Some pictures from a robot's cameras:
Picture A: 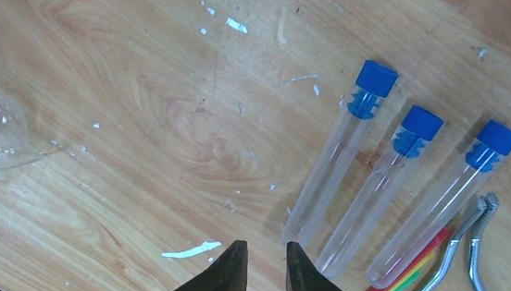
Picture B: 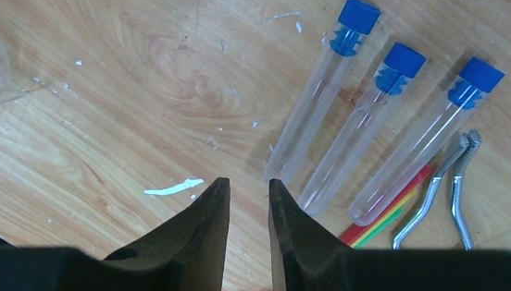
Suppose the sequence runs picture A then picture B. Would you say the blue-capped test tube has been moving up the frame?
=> yes
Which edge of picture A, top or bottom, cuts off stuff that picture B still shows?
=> bottom
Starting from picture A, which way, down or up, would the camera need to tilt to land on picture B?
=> down
